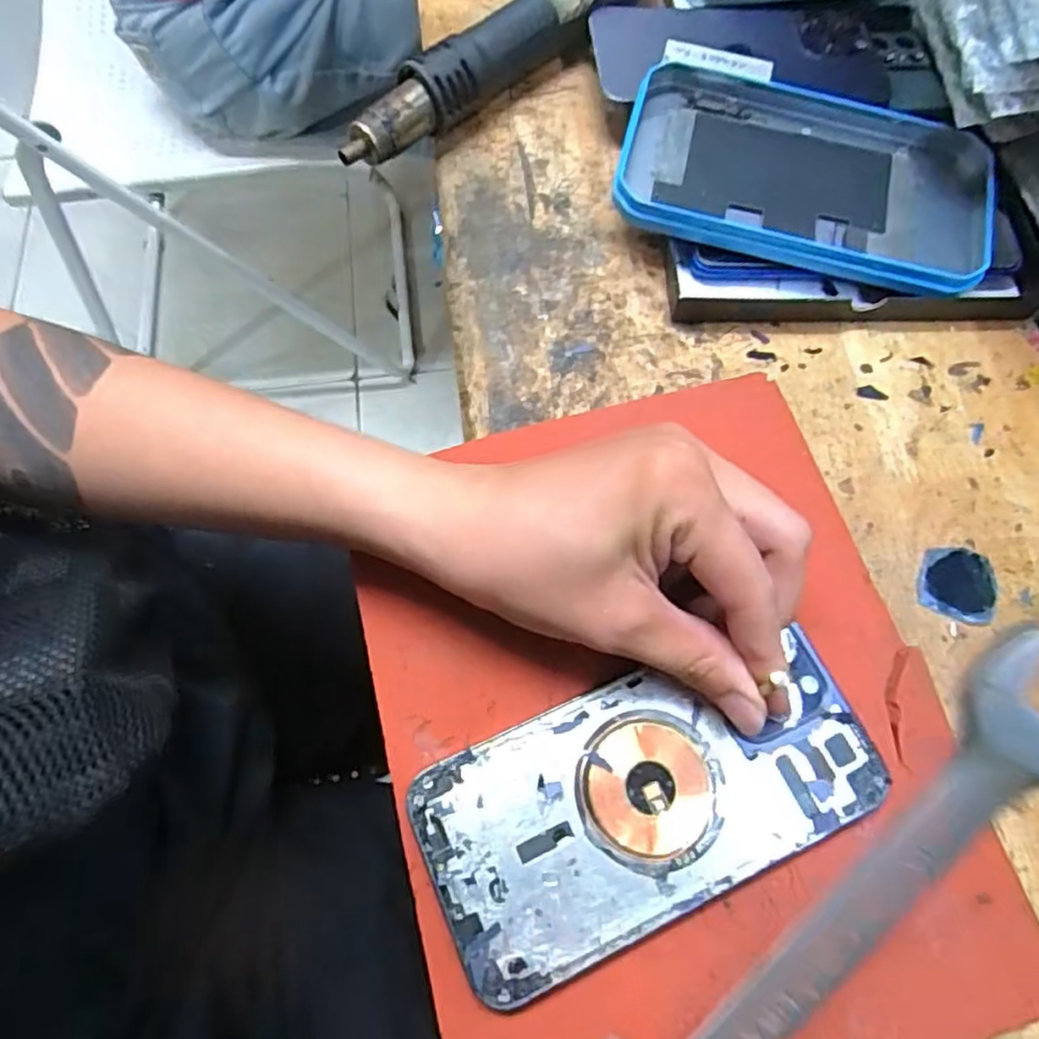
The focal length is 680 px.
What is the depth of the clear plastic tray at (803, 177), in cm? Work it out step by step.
Endpoints: (624, 135), (994, 228)
Real size ≈ 18.5 cm
Apparent size = √((994 - 624)² + (228 - 135)²) = 382 px
Depth = focal length × real size / apparent size = 680 × 18.5 / 382 = 32.9 cm
